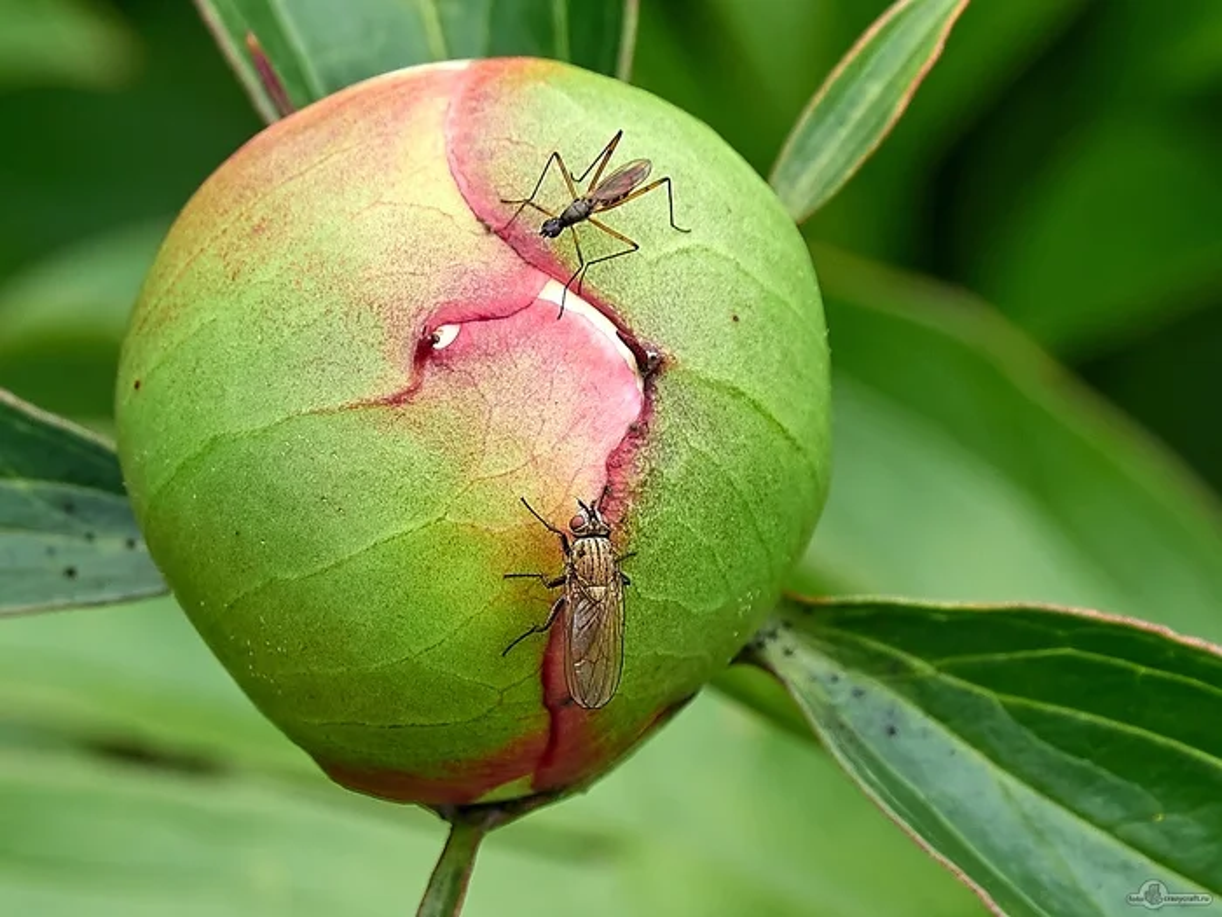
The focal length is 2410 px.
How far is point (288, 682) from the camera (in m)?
0.105
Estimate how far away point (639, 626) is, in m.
0.103
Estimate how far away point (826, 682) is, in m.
0.118
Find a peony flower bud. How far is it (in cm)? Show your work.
Pixel: (473, 406)
Edge pixels: (311, 751), (631, 91)
Span in the image = √((631 - 311)² + (751 - 91)²) = 733 px
Real span ≈ 3.1 cm
Depth = focal length · real span / span in the image = 2410 · 3.1 / 733 = 10.2 cm
